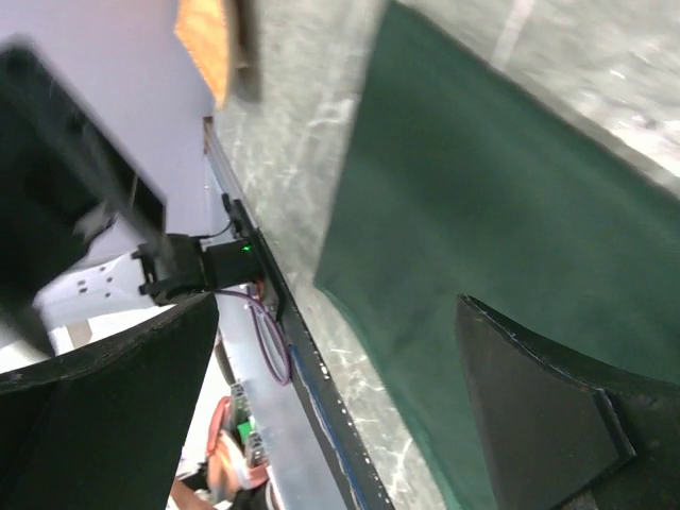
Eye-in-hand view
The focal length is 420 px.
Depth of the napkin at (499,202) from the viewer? Its depth is about 19.8 cm.
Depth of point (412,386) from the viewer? Its depth is about 29.9 cm.
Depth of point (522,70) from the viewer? Its depth is about 17.5 cm.
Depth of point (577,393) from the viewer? Its depth is about 6.9 cm.
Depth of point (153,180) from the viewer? Its depth is about 77.3 cm.
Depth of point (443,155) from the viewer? Its depth is about 22.5 cm.
